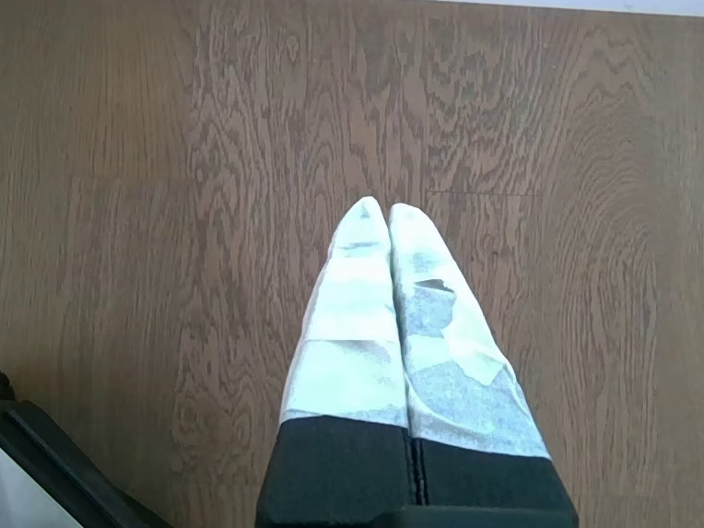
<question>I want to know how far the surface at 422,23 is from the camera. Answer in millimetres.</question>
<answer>672</answer>
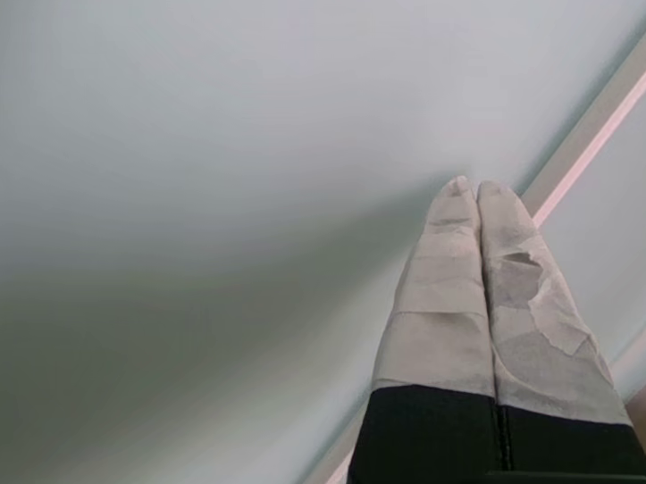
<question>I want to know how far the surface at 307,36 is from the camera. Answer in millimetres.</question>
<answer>154</answer>
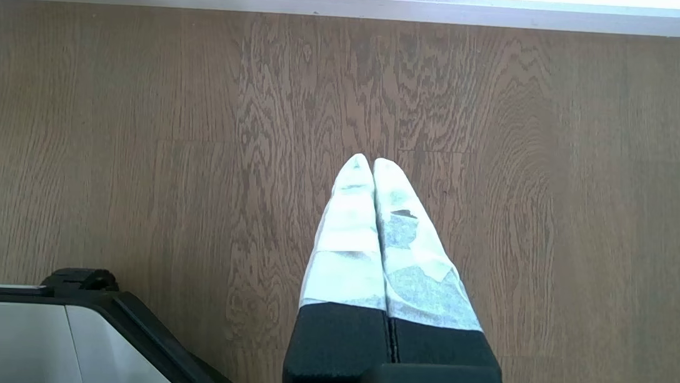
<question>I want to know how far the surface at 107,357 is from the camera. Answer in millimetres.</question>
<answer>426</answer>
